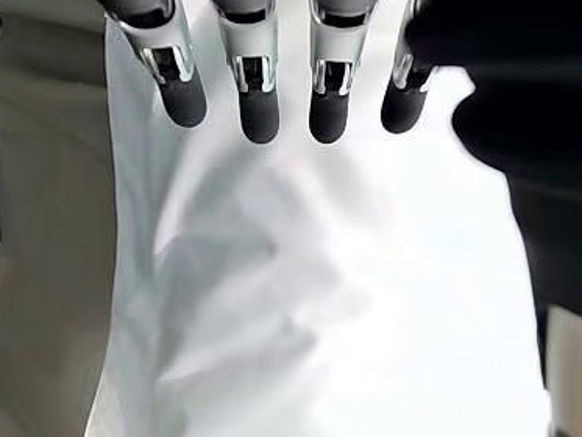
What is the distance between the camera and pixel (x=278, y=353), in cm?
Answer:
25.7 centimetres
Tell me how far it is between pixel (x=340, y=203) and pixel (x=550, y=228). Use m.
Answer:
0.185 metres
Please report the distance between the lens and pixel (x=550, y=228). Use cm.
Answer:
5.8 centimetres
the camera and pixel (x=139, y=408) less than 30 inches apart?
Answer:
Yes
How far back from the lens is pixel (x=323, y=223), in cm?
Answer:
24.3 centimetres
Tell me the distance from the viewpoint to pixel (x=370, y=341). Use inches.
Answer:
10.8 inches
